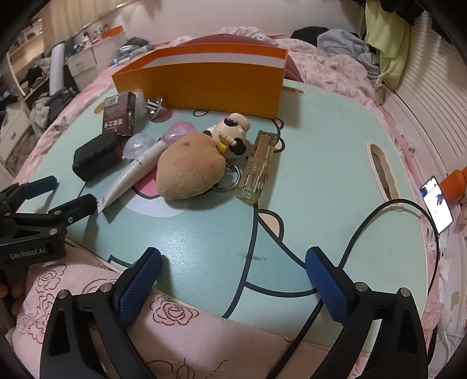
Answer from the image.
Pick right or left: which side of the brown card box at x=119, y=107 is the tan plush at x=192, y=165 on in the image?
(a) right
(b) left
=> (a)
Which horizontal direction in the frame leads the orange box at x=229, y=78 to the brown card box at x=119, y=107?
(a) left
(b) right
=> (a)
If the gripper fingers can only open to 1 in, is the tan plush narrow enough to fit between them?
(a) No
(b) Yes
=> (a)
